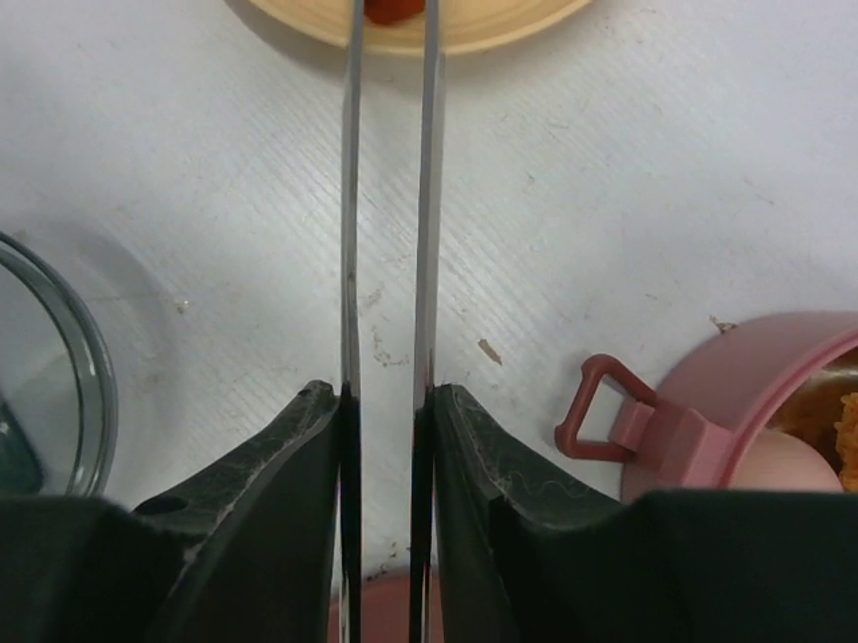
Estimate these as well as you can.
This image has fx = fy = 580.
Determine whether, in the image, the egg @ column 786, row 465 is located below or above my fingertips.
below
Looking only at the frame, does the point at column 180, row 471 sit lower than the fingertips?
yes
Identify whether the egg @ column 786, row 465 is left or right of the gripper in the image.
right
